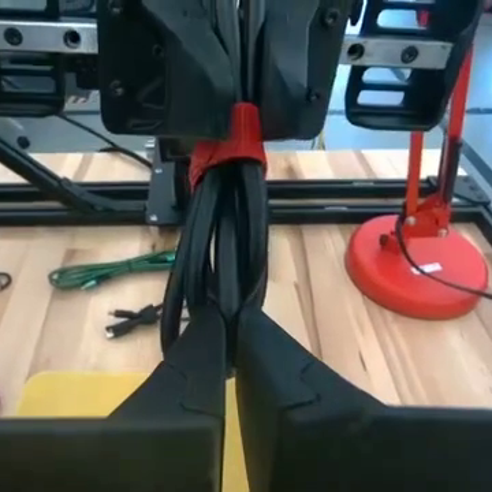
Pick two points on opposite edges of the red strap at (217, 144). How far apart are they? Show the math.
Physical span ≈ 1.9 cm
Opposite edges: (192, 151), (260, 134)
Span in pixels = √((260 - 192)² + (151 - 134)²) = 70 px
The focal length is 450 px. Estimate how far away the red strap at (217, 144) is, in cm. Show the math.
Distance = focal length · physical span / span in pixels = 450 · 1.9 / 70 = 12.2 cm
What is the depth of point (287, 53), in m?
0.124
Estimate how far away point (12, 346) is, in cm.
44.8
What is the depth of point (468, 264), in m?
0.479
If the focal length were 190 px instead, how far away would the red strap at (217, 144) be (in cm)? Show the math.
Distance = focal length · physical span / span in pixels = 190 · 1.9 / 70 = 5.2 cm
